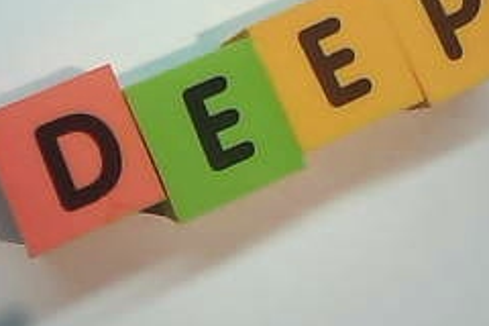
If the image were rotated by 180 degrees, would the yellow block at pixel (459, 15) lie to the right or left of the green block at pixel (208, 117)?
left
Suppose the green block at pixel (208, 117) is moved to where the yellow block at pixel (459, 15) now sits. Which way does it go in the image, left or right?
right
